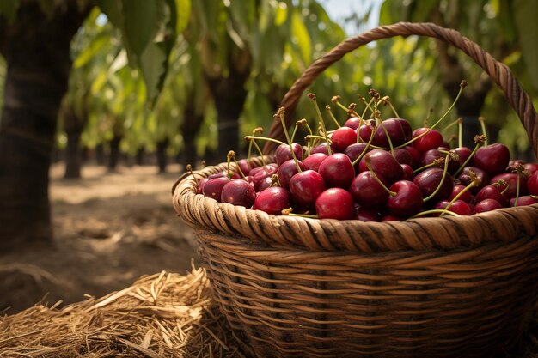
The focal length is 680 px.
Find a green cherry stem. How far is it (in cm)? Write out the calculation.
Pixel: (320, 123)
Endpoints: (313, 94), (329, 154)
Size in the image = sqrt((329 - 313)**2 + (154 - 94)**2) = 62 px
Real size ~ 3.6 cm
Distance from the camera = focal length * real size / size in the image = 680 * 3.6 / 62 = 39.5 cm
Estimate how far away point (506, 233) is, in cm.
32.3
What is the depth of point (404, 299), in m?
0.330
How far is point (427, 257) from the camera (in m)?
0.319
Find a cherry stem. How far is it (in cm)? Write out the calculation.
Pixel: (440, 119)
Endpoints: (402, 147), (466, 82)
Size in the image = sqrt((466 - 402)**2 + (147 - 82)**2) = 91 px
Real size ~ 5.2 cm
Distance from the camera = focal length * real size / size in the image = 680 * 5.2 / 91 = 38.9 cm
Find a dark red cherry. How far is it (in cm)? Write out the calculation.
Pixel: (382, 165)
Endpoints: (363, 156), (402, 174)
Size in the image = sqrt((402 - 363)**2 + (174 - 156)**2) = 43 px
Real size ~ 2.3 cm
Distance from the camera = focal length * real size / size in the image = 680 * 2.3 / 43 = 36.4 cm
